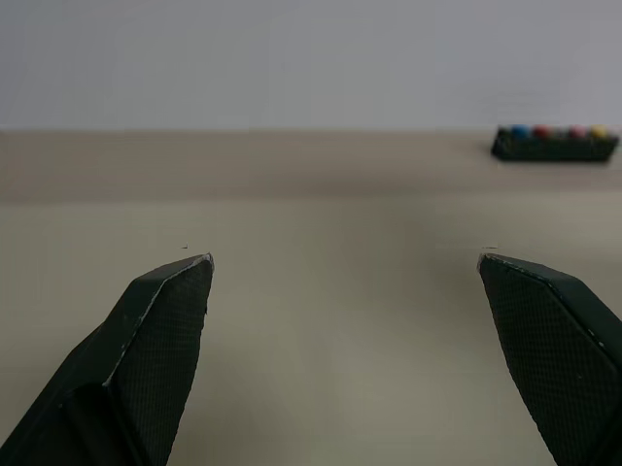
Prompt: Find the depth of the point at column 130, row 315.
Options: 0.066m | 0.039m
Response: 0.066m

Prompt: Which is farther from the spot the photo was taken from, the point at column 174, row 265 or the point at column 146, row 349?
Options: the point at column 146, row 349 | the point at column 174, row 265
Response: the point at column 174, row 265

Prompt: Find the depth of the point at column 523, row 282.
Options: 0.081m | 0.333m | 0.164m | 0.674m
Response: 0.081m

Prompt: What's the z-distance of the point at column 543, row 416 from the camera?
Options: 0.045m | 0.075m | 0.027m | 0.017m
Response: 0.075m

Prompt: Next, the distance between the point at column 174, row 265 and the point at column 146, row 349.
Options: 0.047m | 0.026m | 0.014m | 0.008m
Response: 0.026m

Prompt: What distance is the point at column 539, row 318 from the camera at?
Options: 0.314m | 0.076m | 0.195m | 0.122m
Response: 0.076m

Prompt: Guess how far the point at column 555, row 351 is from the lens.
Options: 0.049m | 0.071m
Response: 0.071m

